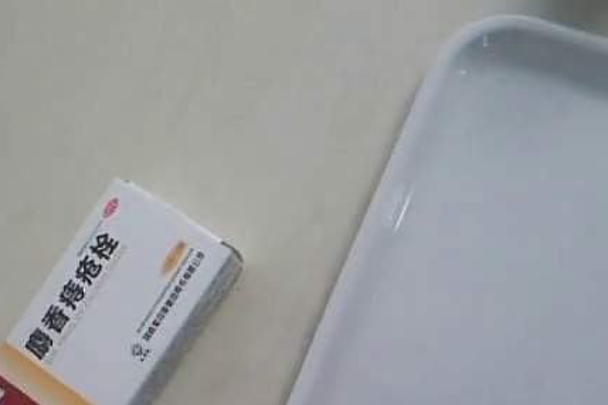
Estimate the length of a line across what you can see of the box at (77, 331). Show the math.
True size ~ 6.4 cm
Opposite edges: (31, 301), (162, 388)
Size in pixels = sqrt((162 - 31)**2 + (388 - 301)**2) = 157 px
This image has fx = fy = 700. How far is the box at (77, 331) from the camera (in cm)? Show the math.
Distance = focal length * true size / size in pixels = 700 * 6.4 / 157 = 28.5 cm
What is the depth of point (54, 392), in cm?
27.6
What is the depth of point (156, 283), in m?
0.276
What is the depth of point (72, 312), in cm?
28.0
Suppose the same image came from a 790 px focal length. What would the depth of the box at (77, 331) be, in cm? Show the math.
Distance = focal length * true size / size in pixels = 790 * 6.4 / 157 = 32.2 cm
